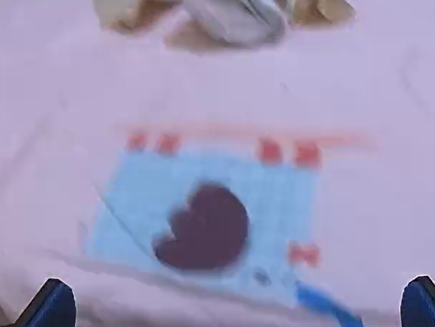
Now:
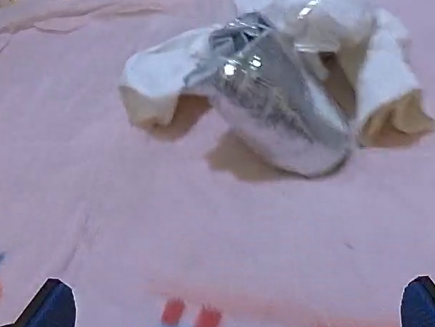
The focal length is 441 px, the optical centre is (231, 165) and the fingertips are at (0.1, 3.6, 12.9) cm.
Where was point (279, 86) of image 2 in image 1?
out of view
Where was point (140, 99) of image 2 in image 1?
out of view
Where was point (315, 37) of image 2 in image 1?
out of view
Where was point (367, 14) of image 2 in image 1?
out of view
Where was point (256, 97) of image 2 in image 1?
out of view
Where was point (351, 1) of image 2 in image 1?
out of view
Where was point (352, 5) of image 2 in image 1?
out of view
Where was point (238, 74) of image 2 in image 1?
out of view
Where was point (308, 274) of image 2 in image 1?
[251, 106]
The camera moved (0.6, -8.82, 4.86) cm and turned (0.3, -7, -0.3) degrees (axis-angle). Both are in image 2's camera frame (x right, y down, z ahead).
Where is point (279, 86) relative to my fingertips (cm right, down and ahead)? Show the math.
In image 1: out of view, so can't triangulate
Depth by eye ≈ 22.1 cm
Right of the camera = (x - centre x) · depth / focal length = (279 - 231) · 22.1 / 441 = 2.4 cm
Down from the camera = (y - centre y) · depth / focal length = (86 - 165) · 22.1 / 441 = -4.0 cm
From the fingertips = (right, down, depth) - fingertips = (2.4, -4.0, 22.1) - (0.1, 3.6, 12.9) = (2.3, -7.6, 9.2) cm
Is that point where the fingertips would close? no
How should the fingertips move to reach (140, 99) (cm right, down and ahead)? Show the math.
In image 1: out of view, so can't triangulate
Depth by eye ≈ 28.7 cm
Right of the camera = (x - centre x) · depth / focal length = (140 - 231) · 28.7 / 441 = -5.9 cm
Down from the camera = (y - centre y) · depth / focal length = (99 - 165) · 28.7 / 441 = -4.3 cm
From the fingertips = (right, down, depth) - fingertips = (-5.9, -4.3, 28.7) - (0.1, 3.6, 12.9) = (-6.0, -7.9, 15.8) cm
Is that point where the fingertips would close? no
